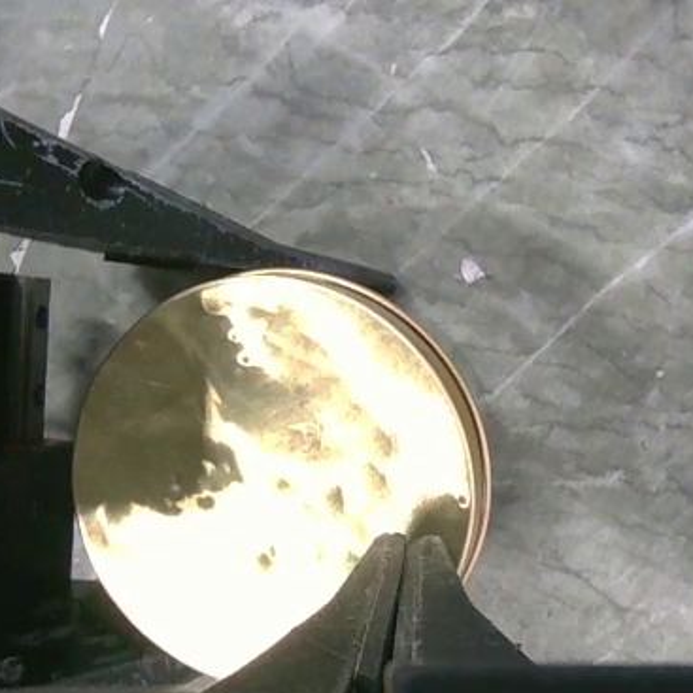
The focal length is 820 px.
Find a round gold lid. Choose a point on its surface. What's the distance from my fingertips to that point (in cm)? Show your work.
Where the fingertips would meet: pixel (409, 552), depth: about 14.9 cm
Round gold lid: pixel (284, 442), depth: about 15.7 cm
Forward = object depth - fingertip depth = 15.7 - 14.9 = 0.8 cm
Right of the fingertips: about -2.4 cm
Down from the fingertips: about -2.0 cm
Distance = sqrt(forward^2 + right^2 + down^2) = sqrt(0.8^2 + (-2.4)^2 + (-2.0)^2) = 3.2 cm
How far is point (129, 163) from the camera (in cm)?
22.1
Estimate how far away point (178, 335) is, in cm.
15.7
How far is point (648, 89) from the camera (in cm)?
20.0
